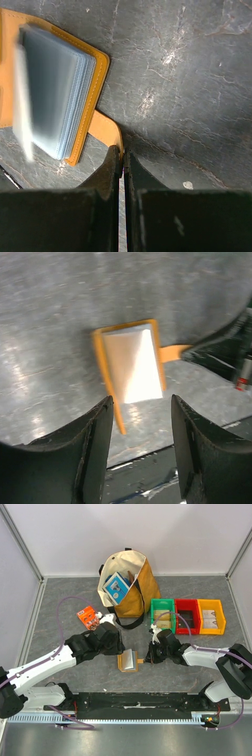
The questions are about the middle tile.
1. Could you tell me how far to the left or right the holder at (130, 360) is from the fingers? Tell me briefly.
Probably 1.4 cm to the left.
2. Along the tool's pointing axis, how far past the tip is the holder at (130, 360)? Tell me briefly.
Approx. 9.7 cm.
